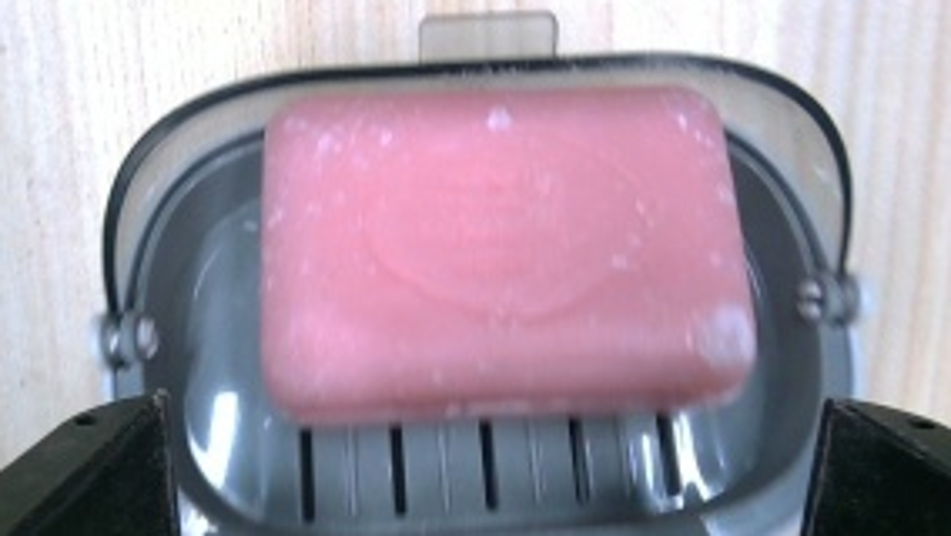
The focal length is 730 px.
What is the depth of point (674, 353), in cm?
11.2
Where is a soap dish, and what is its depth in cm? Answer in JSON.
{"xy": [473, 510], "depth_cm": 12.8}
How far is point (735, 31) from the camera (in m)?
0.16
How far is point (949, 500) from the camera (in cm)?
7.1
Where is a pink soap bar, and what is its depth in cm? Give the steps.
Position in the image: (503, 266)
Endpoints: (263, 260), (742, 247)
Apparent span = √((742 − 263)² + (260 − 247)²) = 479 px
Actual span ≈ 7.5 cm
Distance from the camera = focal length × actual span / apparent span = 730 × 7.5 / 479 = 11.4 cm
